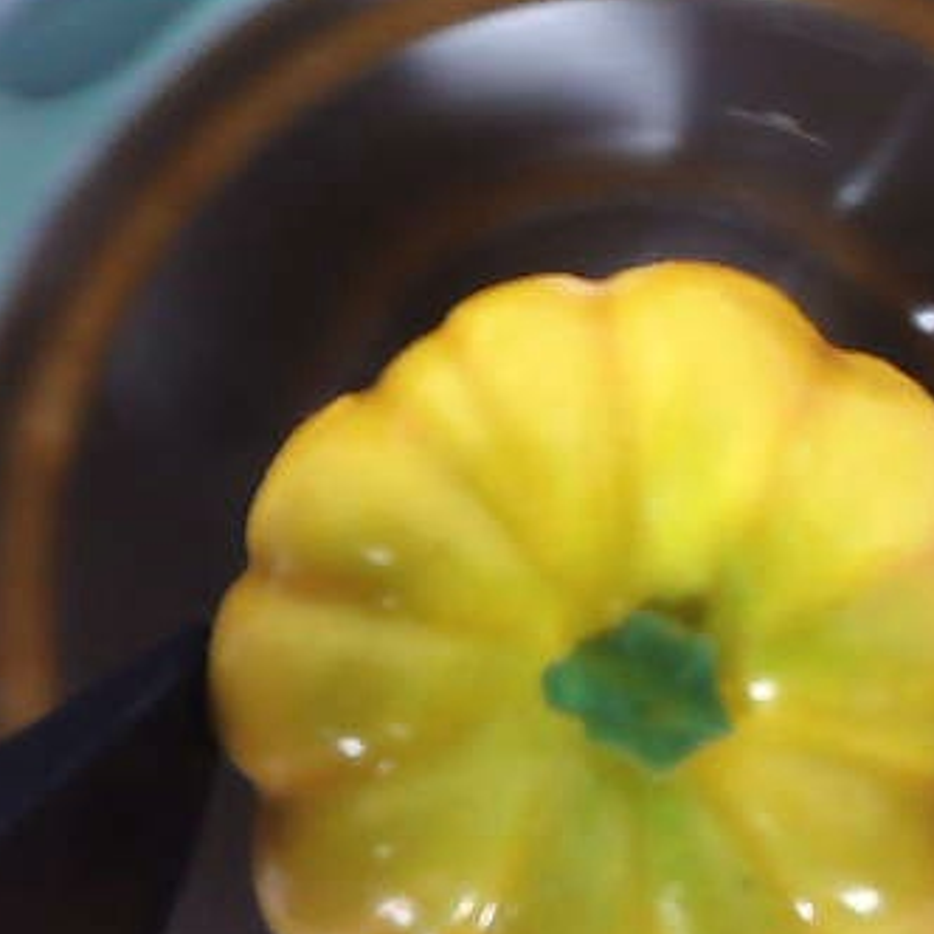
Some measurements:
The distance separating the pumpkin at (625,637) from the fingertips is 3 centimetres.
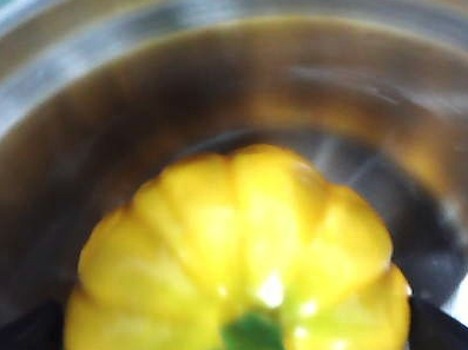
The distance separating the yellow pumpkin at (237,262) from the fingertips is 3 centimetres.
